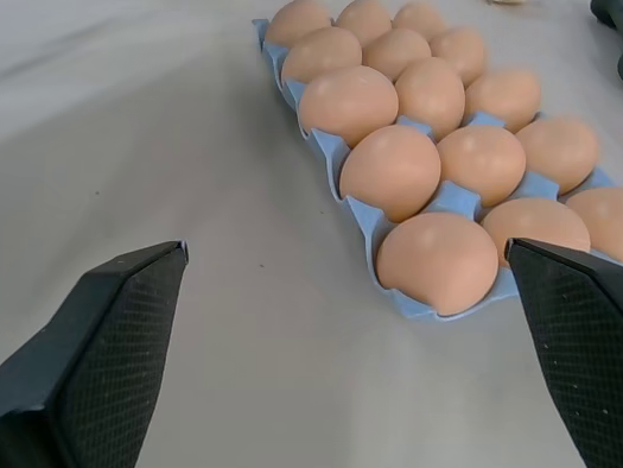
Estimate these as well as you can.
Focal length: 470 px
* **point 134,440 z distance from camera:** 0.075 m.
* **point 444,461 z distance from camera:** 0.158 m.
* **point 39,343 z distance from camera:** 0.064 m.
